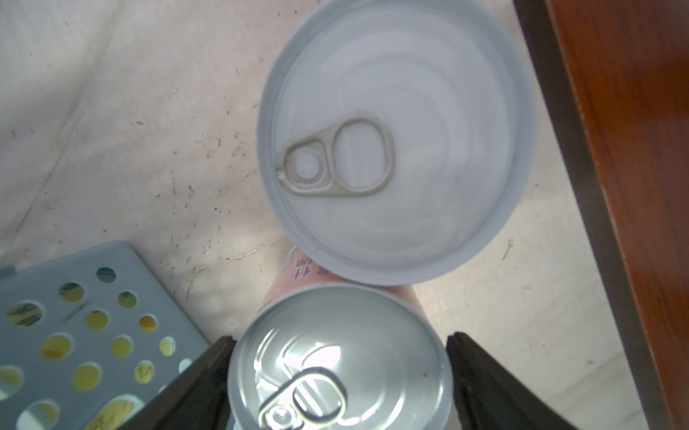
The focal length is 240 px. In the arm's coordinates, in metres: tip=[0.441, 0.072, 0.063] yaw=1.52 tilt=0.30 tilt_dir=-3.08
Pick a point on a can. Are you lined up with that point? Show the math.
Can: at (341, 360)
Where the gripper would land: (341, 347)
Error right in the picture ~ 0.001 m
Error up in the picture ~ 0.006 m, after correcting for the viewing angle (in raw pixels, the point is below the landing spot)
Picture right, in the arm's axes = (cos(yaw), sin(yaw)) = (cos(1.52), sin(1.52)) = (0.051, 0.999)
Picture up, in the arm's axes = (-sin(yaw), cos(yaw)) = (-0.999, 0.051)
Move = error right * picture right + error up * picture up = 0.001 * (0.051, 0.999) + 0.006 * (-0.999, 0.051) = (-0.006, 0.001) m
Target = tip + move = (0.441, 0.072) + (-0.006, 0.001) = (0.435, 0.073) m
Length of the move = sqrt((-0.006)**2 + 0.001**2) = 0.006 m
Lined up (within 0.02 m)? 0.006 < 0.02, so yes
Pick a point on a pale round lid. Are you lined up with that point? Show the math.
Pale round lid: at (415, 65)
Where the gripper would land: (341, 347)
Error right in the picture ~ 0.019 m
Error up in the picture ~ 0.090 m
Picture right, in the arm's axes = (cos(yaw), sin(yaw)) = (cos(1.52), sin(1.52)) = (0.051, 0.999)
Picture up, in the arm's axes = (-sin(yaw), cos(yaw)) = (-0.999, 0.051)
Move = error right * picture right + error up * picture up = 0.019 * (0.051, 0.999) + 0.090 * (-0.999, 0.051) = (-0.089, 0.024) m
Target = tip + move = (0.441, 0.072) + (-0.089, 0.024) = (0.352, 0.096) m
Length of the move = sqrt((-0.089)**2 + 0.024**2) = 0.092 m
Lined up (within 0.02 m)? 0.092 >= 0.02, so no
